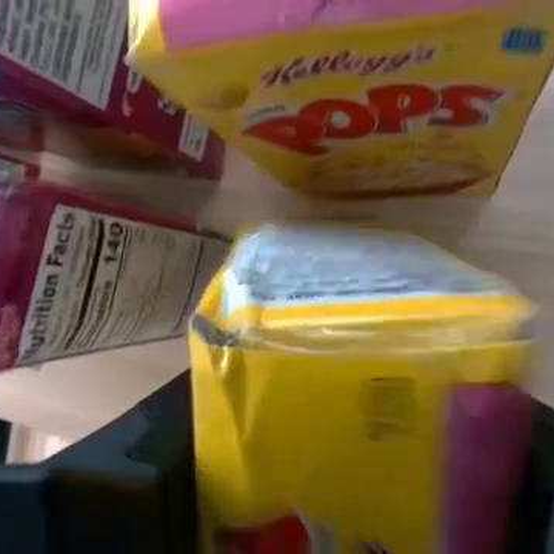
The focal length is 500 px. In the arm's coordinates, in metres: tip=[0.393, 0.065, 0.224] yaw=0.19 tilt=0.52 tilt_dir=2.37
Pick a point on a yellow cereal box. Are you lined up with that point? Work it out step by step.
Yellow cereal box: pixel (357, 337)
Spot straight below the gripper: (333, 368)
Gap right in the picture ≈ 0.014 m
Gap up in the picture ≈ 0.009 m
Picture right, in the arm's axes = (cos(yaw), sin(yaw)) = (cos(0.19), sin(0.19)) = (0.982, 0.189)
Picture up, in the arm's axes = (-sin(yaw), cos(yaw)) = (-0.189, 0.982)
Move = gap right × picture right + gap up × picture up = 0.014 × (0.982, 0.189) + 0.009 × (-0.189, 0.982) = (0.012, 0.011) m
New position = tip + move = (0.393, 0.065) + (0.012, 0.011) = (0.405, 0.076) m
Distance to move = √(0.012² + 0.011²) = 0.016 m
Lined up (within 0.02 m)? 0.016 < 0.02, so yes
